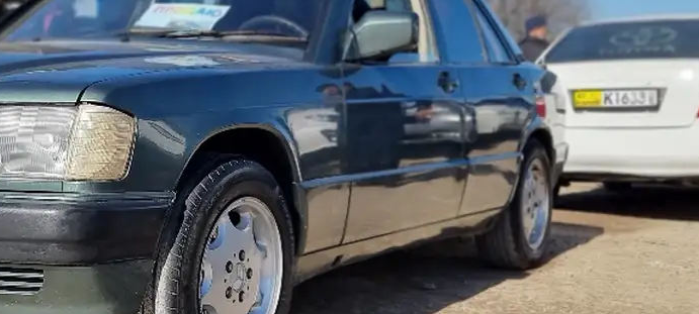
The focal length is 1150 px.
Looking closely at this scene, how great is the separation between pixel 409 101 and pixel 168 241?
1.55 m

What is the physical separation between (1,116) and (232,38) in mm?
1270

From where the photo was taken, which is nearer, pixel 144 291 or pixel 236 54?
pixel 144 291

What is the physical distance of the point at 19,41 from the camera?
13.2 feet

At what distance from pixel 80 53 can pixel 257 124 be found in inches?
23.9

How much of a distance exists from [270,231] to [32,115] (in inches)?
35.0

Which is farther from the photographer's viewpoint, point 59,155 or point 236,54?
point 236,54

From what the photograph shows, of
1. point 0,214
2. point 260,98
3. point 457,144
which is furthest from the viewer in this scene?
point 457,144

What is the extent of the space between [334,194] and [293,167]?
0.85ft

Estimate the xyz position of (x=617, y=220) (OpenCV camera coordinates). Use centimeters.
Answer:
(174, 42, 781)

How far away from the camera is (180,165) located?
9.74ft

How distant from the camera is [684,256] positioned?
624cm

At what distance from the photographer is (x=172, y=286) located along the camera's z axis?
2.95m

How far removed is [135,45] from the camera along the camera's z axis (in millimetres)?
3760

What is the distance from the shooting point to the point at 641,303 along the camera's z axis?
4983 mm

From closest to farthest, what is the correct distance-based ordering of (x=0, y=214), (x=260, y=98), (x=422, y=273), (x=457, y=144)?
(x=0, y=214) → (x=260, y=98) → (x=457, y=144) → (x=422, y=273)

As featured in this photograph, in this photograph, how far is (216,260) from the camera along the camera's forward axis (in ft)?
10.5

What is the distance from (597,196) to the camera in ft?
30.8

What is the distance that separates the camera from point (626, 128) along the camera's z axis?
751 centimetres

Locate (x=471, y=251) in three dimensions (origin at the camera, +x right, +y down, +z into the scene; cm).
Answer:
(61, 48, 590)

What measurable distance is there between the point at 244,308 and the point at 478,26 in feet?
8.08

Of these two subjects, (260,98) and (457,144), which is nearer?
(260,98)

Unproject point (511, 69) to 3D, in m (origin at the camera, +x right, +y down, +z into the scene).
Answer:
(0.75, -0.41, 5.52)
